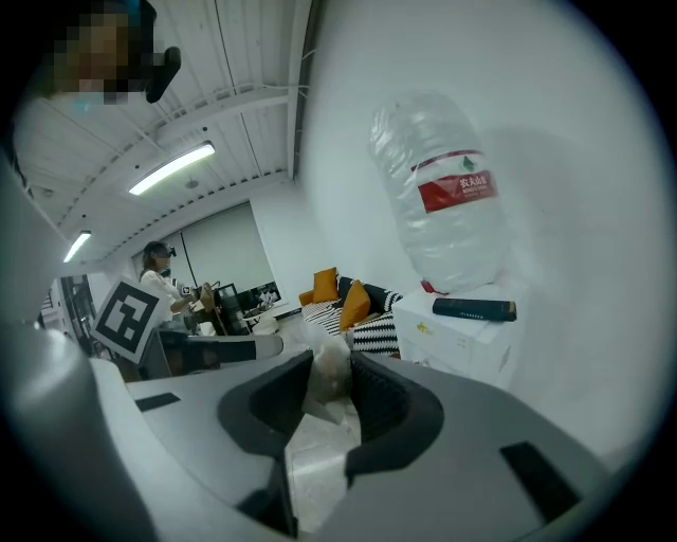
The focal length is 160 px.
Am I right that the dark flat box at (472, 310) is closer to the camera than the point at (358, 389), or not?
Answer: No
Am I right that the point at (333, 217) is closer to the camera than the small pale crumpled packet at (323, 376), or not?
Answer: No
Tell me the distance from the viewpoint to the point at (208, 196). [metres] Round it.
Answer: 2.56 m
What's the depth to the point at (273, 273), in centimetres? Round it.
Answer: 297 cm
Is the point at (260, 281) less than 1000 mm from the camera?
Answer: No
